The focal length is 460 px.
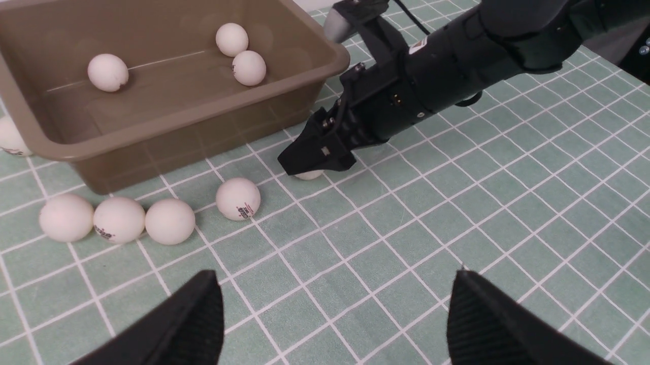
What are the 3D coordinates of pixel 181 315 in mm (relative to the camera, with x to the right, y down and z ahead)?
(-29, 25, 91)

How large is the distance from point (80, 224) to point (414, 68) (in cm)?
30.3

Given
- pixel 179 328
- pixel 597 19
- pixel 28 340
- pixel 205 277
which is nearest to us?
pixel 179 328

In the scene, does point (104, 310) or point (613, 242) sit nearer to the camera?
point (104, 310)

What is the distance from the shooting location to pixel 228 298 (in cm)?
38.1

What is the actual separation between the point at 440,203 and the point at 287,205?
0.541ft

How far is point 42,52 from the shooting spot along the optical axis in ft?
1.590

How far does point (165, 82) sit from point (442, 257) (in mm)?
375

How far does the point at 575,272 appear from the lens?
0.457 m

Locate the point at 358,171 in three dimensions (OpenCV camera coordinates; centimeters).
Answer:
(3.5, -1.9, 50.3)

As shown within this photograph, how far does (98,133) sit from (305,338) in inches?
12.00

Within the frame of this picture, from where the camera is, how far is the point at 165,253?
0.401 metres

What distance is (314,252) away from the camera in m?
0.424

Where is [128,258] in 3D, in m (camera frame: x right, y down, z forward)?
(-0.168, 0.060, 0.392)

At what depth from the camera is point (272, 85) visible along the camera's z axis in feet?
1.432

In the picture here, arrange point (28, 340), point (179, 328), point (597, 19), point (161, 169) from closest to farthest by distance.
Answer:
point (179, 328) < point (597, 19) < point (28, 340) < point (161, 169)

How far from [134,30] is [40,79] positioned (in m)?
0.115

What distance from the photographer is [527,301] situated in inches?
16.77

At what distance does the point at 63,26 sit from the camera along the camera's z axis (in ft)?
1.588

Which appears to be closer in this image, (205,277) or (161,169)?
(205,277)

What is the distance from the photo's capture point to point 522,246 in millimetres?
469

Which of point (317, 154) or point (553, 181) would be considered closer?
point (317, 154)
